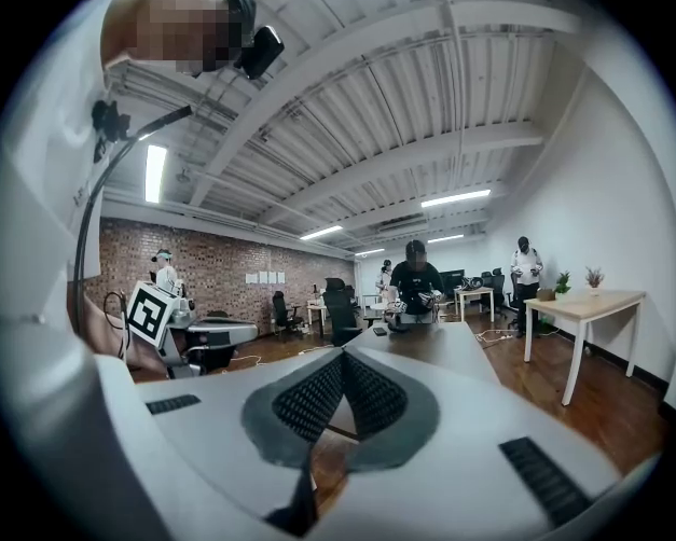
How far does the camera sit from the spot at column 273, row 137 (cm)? 164.3 cm
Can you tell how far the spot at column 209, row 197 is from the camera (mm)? 2637 mm
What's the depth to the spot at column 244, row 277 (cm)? 358.8 cm
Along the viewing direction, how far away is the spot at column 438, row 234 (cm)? 523.1 cm
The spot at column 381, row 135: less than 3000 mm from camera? yes
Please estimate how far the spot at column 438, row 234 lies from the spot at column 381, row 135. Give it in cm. 468.9 cm
